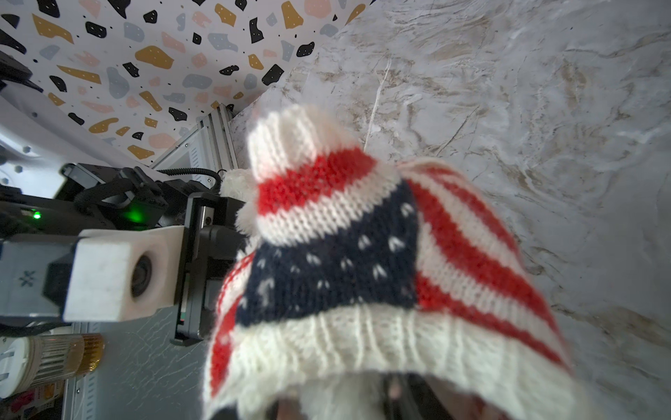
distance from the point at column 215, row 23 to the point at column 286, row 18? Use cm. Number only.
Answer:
14.6
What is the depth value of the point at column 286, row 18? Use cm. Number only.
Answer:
51.5
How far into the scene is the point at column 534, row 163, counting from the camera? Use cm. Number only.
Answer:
29.4
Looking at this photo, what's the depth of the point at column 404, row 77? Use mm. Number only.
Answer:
406
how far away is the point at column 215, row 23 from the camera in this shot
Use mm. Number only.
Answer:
478
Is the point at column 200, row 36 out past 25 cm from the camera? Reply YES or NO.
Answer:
YES
